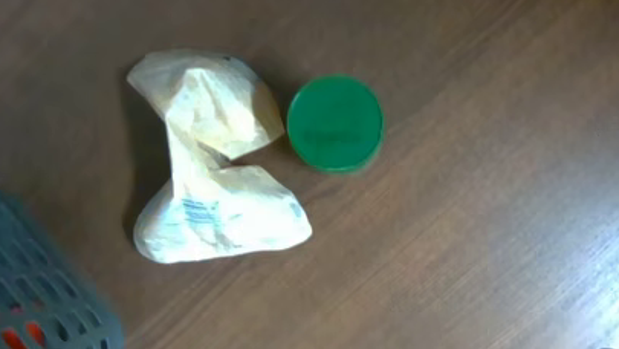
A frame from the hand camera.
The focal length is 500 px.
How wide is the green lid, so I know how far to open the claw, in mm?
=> It's about 66 mm across.
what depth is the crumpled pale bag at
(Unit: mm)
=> About 371 mm.
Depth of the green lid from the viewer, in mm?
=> It's 340 mm away.
